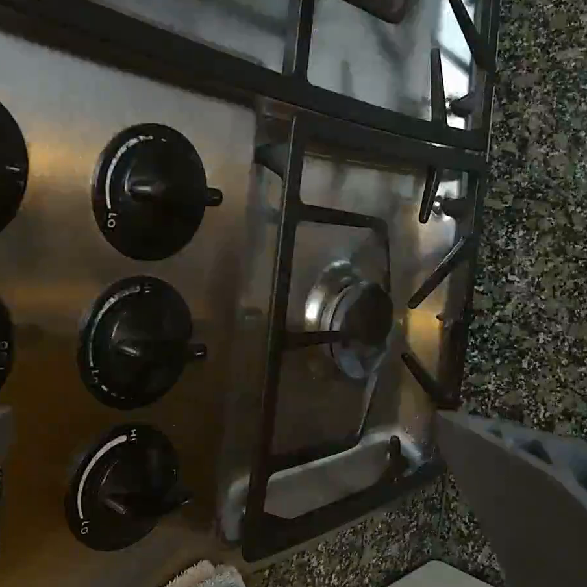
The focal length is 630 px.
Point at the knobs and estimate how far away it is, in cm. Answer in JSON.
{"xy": [137, 347], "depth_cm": 30.8}
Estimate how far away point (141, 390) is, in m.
0.320
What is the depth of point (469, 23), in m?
0.488
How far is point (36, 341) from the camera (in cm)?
28.2
